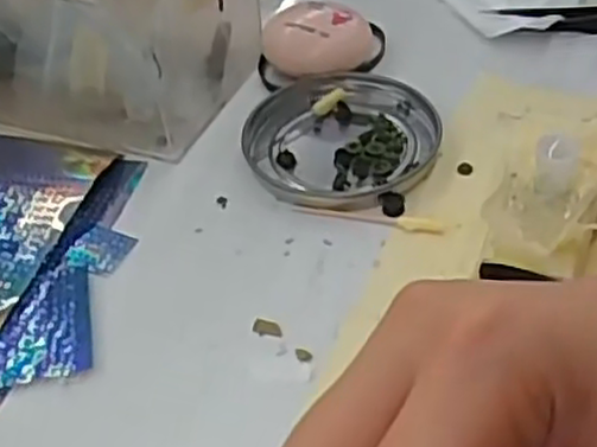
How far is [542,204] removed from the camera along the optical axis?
0.279m

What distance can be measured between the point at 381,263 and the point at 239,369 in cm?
6.5

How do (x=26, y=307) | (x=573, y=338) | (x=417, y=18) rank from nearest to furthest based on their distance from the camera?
1. (x=573, y=338)
2. (x=26, y=307)
3. (x=417, y=18)

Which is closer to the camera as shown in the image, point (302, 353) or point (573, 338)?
point (573, 338)

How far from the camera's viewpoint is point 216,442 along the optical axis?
264mm

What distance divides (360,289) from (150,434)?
0.277 feet

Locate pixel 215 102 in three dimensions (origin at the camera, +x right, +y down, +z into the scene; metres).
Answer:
(-0.035, -0.052, 0.384)

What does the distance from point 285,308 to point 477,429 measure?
0.536 ft

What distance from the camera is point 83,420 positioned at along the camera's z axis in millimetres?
277

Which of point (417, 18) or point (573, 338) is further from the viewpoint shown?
point (417, 18)

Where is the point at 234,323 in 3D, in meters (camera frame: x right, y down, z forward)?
(-0.021, 0.034, 0.300)

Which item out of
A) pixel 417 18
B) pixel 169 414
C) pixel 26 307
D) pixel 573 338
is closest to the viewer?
pixel 573 338

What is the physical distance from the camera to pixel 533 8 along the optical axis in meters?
0.417

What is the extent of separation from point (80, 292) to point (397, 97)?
15.4 centimetres

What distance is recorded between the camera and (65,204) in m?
0.345

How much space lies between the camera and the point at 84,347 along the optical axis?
296 millimetres

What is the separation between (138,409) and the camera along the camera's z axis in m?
0.277

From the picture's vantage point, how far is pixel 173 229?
33.8cm

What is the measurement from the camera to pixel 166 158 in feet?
1.200

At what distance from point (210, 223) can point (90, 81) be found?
76 millimetres

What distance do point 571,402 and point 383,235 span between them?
0.575ft

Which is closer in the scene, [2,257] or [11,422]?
[11,422]

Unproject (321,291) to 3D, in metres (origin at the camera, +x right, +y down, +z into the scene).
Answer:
(0.008, 0.024, 0.306)
